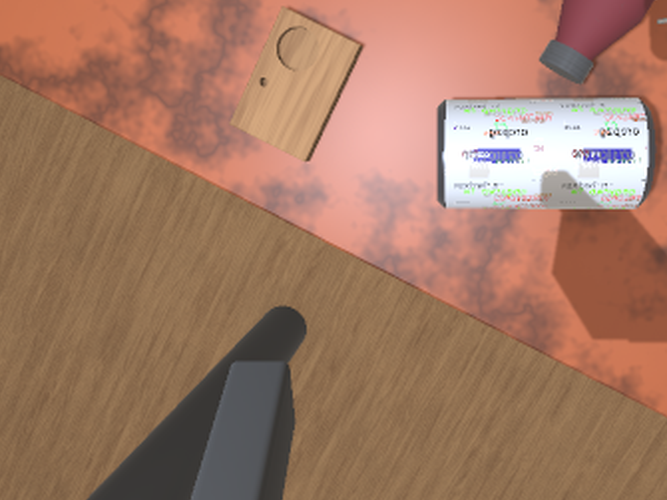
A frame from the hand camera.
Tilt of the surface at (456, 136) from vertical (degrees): 69
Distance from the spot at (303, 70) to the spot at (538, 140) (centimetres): 16
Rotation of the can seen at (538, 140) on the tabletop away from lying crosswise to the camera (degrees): 1
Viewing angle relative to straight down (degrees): 14
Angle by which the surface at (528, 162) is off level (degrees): 5
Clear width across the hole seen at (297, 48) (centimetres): 3
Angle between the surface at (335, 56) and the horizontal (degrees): 0
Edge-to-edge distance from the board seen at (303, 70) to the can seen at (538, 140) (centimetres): 6
